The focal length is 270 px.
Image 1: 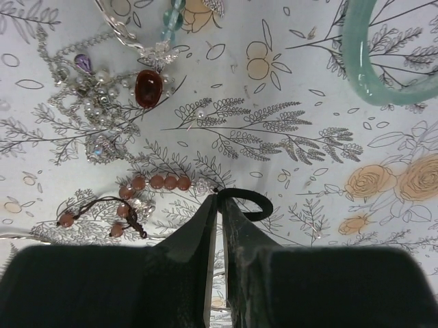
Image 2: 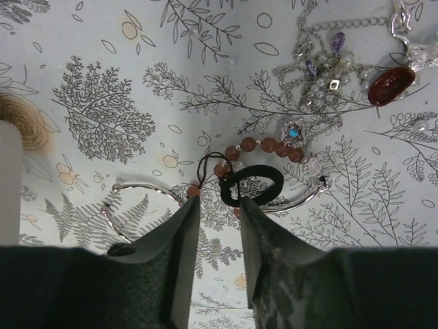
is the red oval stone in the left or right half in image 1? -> left
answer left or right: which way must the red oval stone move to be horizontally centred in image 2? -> left
